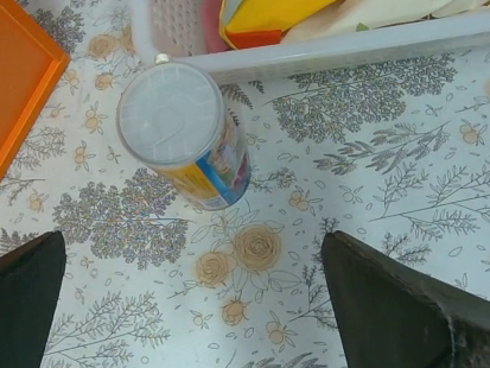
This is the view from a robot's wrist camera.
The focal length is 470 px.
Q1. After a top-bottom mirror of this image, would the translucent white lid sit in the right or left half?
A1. Left

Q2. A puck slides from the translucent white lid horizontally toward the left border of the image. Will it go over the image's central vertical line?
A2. No

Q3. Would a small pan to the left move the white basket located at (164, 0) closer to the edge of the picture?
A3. No

